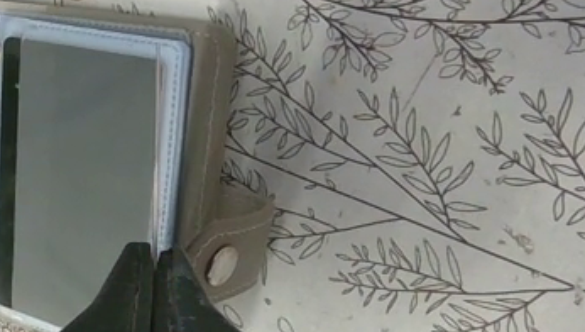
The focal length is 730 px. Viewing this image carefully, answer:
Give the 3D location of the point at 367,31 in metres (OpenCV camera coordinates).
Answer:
(0.017, -0.032, 0.179)

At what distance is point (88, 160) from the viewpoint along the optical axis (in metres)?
0.20

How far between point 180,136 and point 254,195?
2.6cm

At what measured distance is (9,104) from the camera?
20.2 centimetres

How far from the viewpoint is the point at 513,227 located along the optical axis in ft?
0.58

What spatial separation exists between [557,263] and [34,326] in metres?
0.15

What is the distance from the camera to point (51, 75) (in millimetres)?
196

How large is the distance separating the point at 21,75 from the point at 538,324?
0.15 m

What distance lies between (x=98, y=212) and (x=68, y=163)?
0.02m

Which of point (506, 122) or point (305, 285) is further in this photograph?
point (305, 285)

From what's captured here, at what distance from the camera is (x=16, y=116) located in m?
0.20

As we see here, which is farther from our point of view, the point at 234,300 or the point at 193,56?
the point at 234,300

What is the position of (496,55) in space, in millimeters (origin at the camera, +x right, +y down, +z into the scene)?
(43, -24, 171)

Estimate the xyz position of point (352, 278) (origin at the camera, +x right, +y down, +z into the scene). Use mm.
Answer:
(14, 29, 191)

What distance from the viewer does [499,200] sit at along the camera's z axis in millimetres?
177

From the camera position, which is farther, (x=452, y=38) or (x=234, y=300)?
(x=234, y=300)

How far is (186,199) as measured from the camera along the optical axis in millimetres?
192

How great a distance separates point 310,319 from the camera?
197mm

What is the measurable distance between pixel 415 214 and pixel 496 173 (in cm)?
2.1

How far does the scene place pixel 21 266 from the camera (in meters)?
0.21
